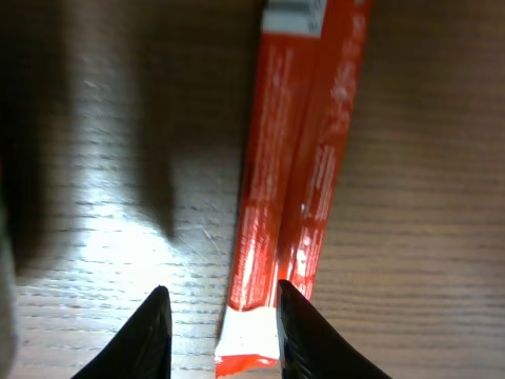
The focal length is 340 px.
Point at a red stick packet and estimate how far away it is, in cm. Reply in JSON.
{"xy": [314, 35], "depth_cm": 8.1}
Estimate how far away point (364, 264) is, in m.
0.122
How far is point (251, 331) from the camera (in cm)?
11.9
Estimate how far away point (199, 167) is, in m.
0.102
